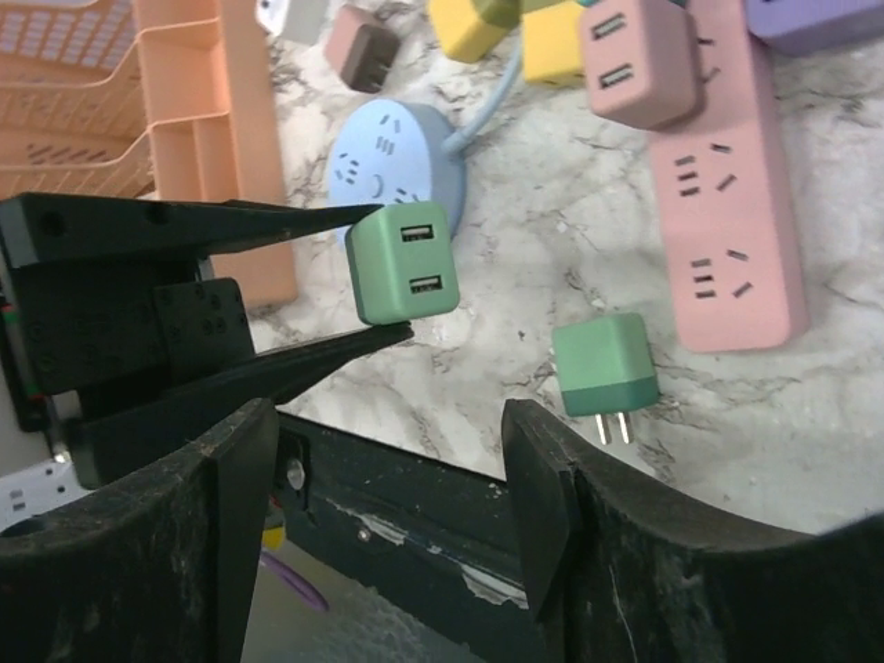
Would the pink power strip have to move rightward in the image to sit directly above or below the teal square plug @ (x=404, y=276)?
No.

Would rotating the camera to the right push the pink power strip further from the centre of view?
No.

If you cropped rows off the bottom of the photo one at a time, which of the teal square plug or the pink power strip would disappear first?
The teal square plug.

